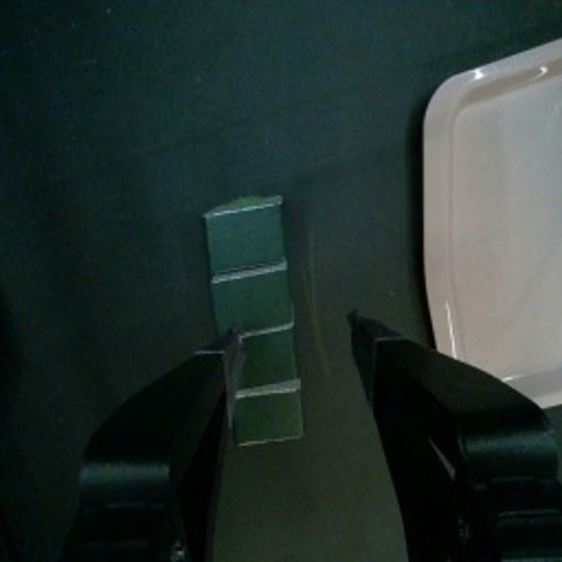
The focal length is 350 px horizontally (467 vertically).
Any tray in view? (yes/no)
Yes

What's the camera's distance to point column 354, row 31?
Point column 354, row 31 sits about 17.1 cm away.

